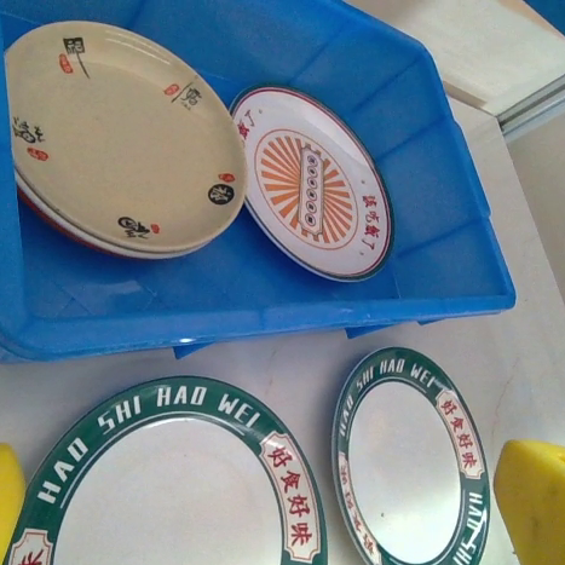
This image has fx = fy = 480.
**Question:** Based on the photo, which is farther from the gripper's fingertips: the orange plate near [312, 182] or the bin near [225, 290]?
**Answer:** orange plate

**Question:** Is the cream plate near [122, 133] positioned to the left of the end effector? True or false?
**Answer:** true

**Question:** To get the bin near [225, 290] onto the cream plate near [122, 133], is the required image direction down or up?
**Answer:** up

